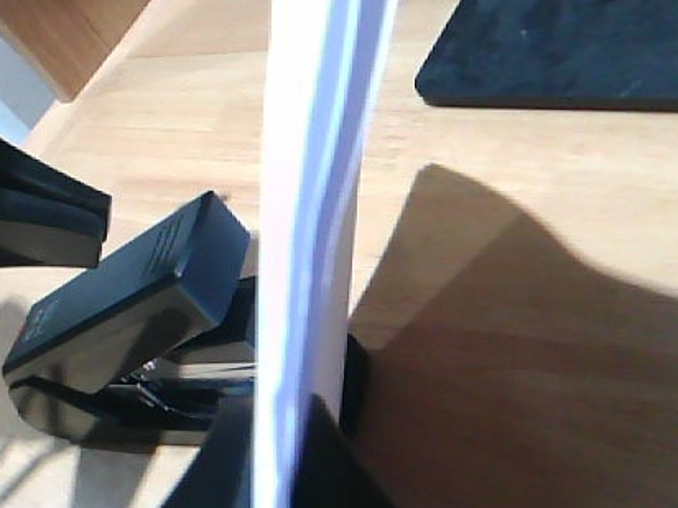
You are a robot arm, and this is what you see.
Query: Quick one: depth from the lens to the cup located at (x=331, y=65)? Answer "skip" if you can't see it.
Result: skip
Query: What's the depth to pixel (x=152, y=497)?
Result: Around 28.7 centimeters
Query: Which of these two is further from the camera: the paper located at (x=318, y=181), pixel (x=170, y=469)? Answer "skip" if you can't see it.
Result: Pixel (x=170, y=469)
